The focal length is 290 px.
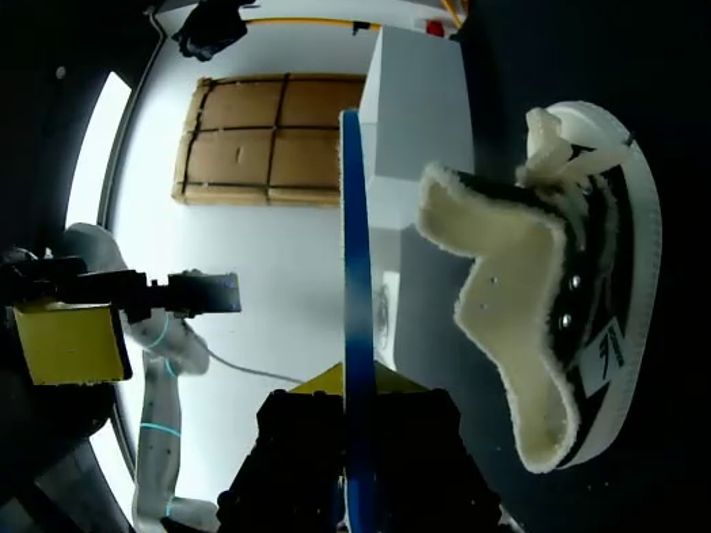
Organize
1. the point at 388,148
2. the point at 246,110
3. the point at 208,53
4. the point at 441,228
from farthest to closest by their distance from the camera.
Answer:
the point at 246,110 > the point at 208,53 > the point at 388,148 > the point at 441,228

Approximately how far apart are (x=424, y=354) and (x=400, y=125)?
15.67 inches

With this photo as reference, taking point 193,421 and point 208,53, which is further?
point 193,421

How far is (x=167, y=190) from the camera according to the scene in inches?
55.97

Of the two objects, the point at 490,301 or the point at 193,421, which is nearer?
the point at 490,301

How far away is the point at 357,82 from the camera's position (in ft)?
4.556

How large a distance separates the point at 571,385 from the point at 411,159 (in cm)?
31.6

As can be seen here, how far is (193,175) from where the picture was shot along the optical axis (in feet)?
4.450

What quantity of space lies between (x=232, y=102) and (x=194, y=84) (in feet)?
1.494

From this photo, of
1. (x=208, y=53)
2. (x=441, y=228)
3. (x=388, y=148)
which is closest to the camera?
(x=441, y=228)

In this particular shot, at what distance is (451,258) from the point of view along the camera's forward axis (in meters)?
0.430

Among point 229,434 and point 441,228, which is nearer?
point 441,228

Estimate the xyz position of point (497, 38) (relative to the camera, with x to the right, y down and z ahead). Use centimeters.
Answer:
(18.6, -30.2, 25.5)

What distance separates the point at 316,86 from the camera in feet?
4.552

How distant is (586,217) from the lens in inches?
4.23

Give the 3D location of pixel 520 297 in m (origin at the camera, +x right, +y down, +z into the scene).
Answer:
(0.105, 0.020, 0.161)

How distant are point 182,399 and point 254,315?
79.3 cm

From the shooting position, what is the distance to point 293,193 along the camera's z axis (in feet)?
4.585

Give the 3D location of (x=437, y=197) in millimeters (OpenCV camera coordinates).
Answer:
(48, -40, 159)

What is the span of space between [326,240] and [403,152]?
1.200 meters

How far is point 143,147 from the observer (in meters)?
1.386

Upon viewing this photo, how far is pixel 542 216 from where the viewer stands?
0.104 meters

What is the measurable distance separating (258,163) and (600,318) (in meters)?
1.536
